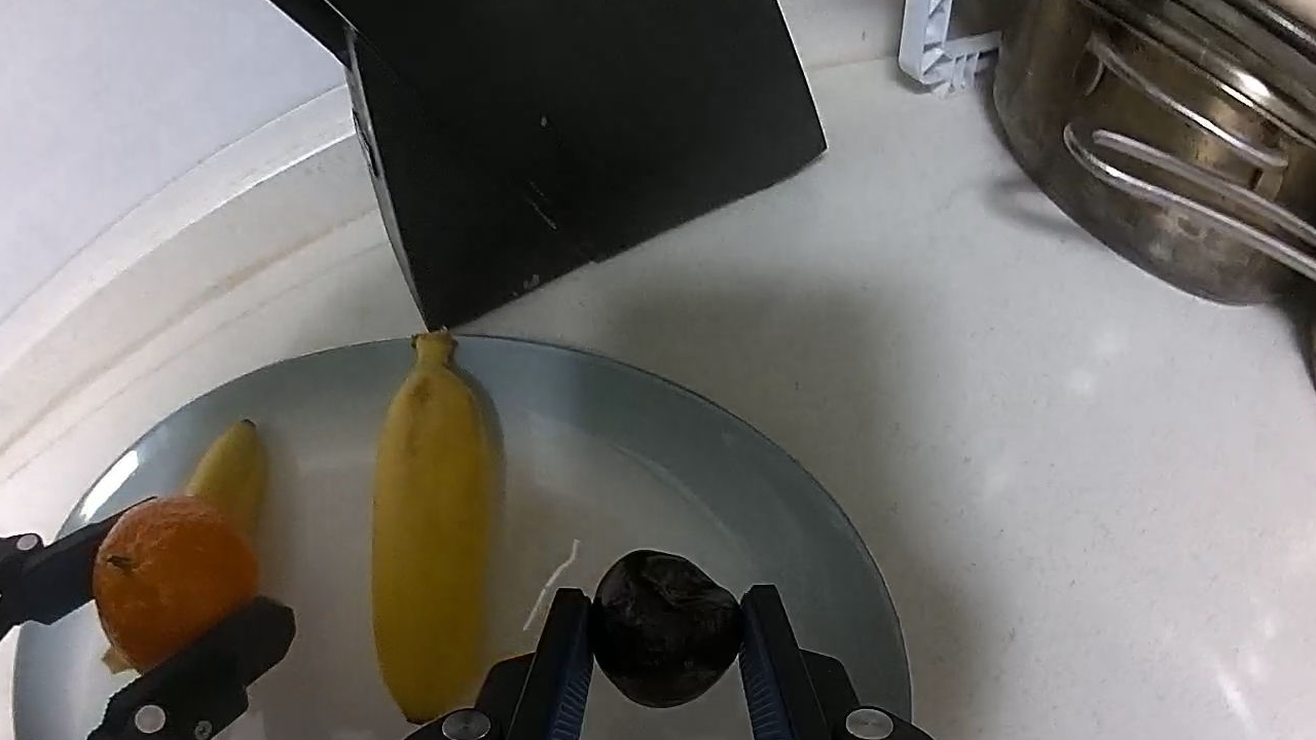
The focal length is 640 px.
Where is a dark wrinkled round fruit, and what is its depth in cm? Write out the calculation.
Position in the image: (666, 627)
Opposite edges: (600, 582), (720, 677)
Size in the image = √((720 − 600)² + (677 − 582)²) = 153 px
True size ≈ 2.8 cm
Distance = focal length × true size ÷ size in the image = 640 × 2.8 ÷ 153 = 11.7 cm
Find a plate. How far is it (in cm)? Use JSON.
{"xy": [810, 555], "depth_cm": 14.4}
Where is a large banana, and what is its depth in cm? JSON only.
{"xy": [435, 534], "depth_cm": 14.7}
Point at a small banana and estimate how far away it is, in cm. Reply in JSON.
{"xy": [229, 468], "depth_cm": 16.8}
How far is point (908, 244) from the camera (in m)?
0.222
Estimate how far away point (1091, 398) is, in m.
0.181
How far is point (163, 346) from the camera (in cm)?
24.5
